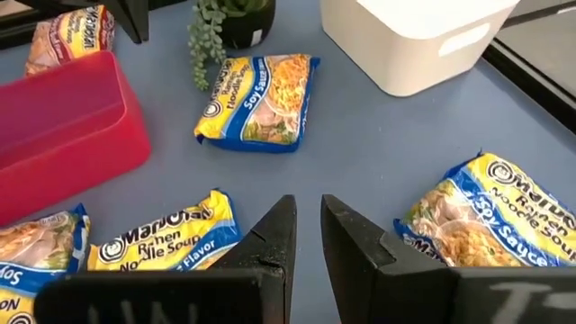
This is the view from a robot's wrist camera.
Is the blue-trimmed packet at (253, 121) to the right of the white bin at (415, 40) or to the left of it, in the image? left
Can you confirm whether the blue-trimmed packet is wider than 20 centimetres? no
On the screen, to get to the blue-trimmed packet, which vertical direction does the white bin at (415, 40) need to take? down
